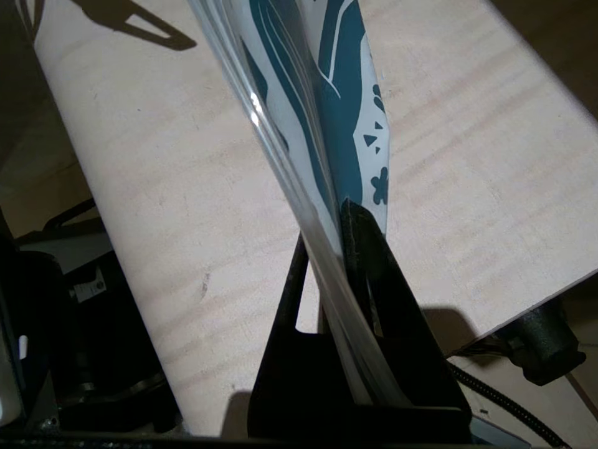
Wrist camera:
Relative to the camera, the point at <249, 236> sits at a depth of 6.7in.
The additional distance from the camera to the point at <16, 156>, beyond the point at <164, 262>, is 40.3in.
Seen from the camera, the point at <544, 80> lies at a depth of 6.6in.
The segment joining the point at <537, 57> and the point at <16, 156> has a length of 55.1in.
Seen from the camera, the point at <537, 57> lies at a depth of 6.7in.
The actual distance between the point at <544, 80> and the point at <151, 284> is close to 7.5in.
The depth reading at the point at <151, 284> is 6.9in.
